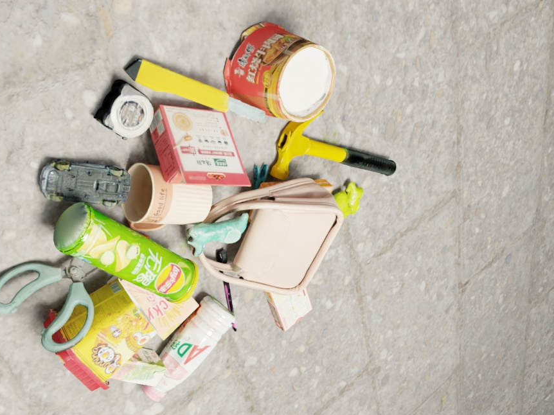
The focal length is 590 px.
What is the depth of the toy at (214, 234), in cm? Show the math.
Endpoints: (187, 243), (248, 222)
Real span ~ 9.6 cm
Span in pixels = sqrt((248 - 187)**2 + (243 - 222)**2) = 65 px
Depth = focal length * real span / span in pixels = 590 * 9.6 / 65 = 87.1 cm
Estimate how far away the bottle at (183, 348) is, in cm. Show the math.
Endpoints: (223, 305), (148, 397)
Real span ~ 20.3 cm
Span in pixels = sqrt((223 - 148)**2 + (397 - 305)**2) = 119 px
Depth = focal length * real span / span in pixels = 590 * 20.3 / 119 = 100.6 cm
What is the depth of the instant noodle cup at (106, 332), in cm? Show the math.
Endpoints: (133, 301), (69, 370)
Real span ~ 13.5 cm
Span in pixels = sqrt((133 - 69)**2 + (370 - 301)**2) = 94 px
Depth = focal length * real span / span in pixels = 590 * 13.5 / 94 = 84.7 cm
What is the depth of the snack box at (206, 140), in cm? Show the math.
Endpoints: (158, 105), (250, 185)
Real span ~ 16.8 cm
Span in pixels = sqrt((250 - 158)**2 + (185 - 105)**2) = 122 px
Depth = focal length * real span / span in pixels = 590 * 16.8 / 122 = 81.2 cm
